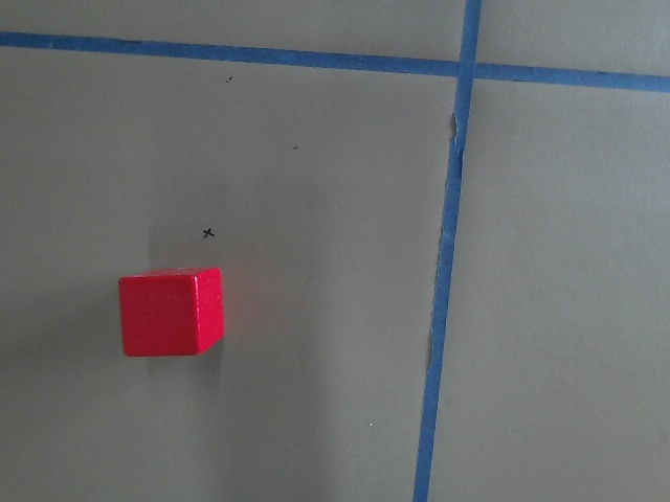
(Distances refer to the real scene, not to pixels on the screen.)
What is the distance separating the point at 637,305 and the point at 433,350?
13.9cm

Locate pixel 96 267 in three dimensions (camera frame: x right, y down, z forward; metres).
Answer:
(-0.171, 0.013, 0.345)

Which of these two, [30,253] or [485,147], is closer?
[485,147]

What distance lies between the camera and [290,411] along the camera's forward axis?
0.344 metres

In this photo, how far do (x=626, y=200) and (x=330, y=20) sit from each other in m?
0.231

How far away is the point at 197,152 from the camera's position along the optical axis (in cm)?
33.5

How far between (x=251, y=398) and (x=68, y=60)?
0.271m

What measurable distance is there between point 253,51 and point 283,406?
247 millimetres

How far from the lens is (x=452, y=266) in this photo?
1.083ft

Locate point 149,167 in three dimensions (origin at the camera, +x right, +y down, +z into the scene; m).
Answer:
(-0.131, -0.057, 0.338)

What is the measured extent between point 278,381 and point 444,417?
11.9cm

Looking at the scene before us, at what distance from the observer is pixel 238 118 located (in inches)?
13.08

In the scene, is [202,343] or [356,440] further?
[356,440]

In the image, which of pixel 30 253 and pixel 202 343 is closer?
pixel 202 343

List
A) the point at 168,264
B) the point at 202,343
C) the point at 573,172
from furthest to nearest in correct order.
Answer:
the point at 168,264 → the point at 573,172 → the point at 202,343

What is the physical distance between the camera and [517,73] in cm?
31.9

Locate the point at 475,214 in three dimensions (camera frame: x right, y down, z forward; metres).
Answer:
(0.094, -0.023, 0.327)

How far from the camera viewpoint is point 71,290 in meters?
0.348

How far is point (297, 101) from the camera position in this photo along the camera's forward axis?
1.079ft

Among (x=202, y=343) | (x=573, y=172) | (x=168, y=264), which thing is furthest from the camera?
(x=168, y=264)

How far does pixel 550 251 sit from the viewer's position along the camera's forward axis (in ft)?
1.069

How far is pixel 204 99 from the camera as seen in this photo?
33.3 centimetres

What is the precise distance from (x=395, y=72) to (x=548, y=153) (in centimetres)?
11.5
